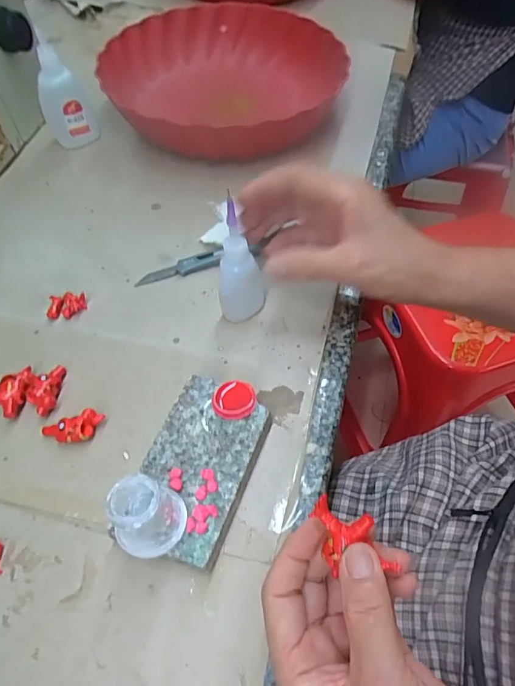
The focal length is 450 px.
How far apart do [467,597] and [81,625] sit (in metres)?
0.231

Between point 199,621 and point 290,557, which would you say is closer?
point 290,557

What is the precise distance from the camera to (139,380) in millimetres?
326

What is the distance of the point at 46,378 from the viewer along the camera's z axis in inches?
12.52

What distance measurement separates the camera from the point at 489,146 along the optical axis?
0.935m

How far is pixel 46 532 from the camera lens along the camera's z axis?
0.868 feet

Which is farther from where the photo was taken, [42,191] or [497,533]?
[42,191]

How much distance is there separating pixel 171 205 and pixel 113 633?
0.350 meters

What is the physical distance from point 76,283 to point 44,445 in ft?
0.465

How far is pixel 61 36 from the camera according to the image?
25.35 inches

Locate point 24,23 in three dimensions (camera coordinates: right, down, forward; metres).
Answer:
(-0.205, -0.279, 0.470)

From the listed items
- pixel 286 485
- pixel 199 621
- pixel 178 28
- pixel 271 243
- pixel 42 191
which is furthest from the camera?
pixel 178 28

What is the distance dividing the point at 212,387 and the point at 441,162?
2.735 feet

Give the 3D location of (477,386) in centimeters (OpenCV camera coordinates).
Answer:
(34.2, 6.9, 67.1)

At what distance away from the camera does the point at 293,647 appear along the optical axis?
0.179 meters

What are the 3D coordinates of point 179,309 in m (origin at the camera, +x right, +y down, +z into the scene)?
(-0.059, -0.023, 0.365)

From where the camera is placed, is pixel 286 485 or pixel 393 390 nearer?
pixel 286 485

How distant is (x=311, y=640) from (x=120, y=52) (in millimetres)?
585

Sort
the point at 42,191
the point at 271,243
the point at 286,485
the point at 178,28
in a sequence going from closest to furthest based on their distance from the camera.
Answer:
1. the point at 286,485
2. the point at 271,243
3. the point at 42,191
4. the point at 178,28

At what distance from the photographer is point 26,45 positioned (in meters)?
0.477

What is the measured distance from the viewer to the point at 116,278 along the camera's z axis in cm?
39.2

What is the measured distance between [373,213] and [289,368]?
115 millimetres

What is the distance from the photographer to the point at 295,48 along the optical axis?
0.570 meters
